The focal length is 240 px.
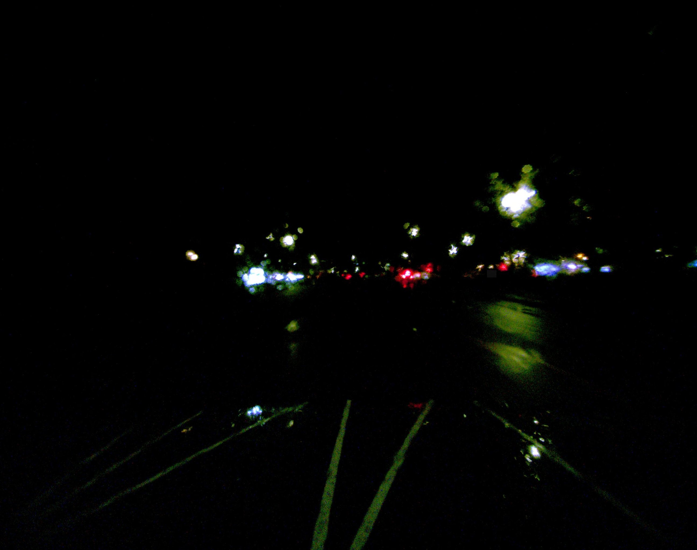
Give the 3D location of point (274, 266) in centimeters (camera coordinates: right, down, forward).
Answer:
(-1524, -221, 4984)

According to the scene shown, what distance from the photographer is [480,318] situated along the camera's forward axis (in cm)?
861

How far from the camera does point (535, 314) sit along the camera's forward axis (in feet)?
30.5

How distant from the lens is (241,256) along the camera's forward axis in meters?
61.3

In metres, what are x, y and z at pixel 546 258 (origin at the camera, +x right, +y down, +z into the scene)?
(44.49, -4.40, 55.35)

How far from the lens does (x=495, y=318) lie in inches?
340

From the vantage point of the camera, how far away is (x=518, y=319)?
8.27 metres

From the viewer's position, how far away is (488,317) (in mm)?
8638

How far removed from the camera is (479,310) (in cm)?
1040

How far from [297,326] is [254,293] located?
37.8 feet

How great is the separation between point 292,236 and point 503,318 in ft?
113

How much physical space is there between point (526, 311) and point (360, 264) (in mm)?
33853

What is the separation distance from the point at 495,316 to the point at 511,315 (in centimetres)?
81

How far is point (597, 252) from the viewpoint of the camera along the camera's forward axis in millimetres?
52092

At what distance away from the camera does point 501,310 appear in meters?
10.4

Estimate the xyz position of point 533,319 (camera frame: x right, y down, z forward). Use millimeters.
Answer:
(6339, 1443, 8454)

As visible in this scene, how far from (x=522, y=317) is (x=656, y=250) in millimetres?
69149
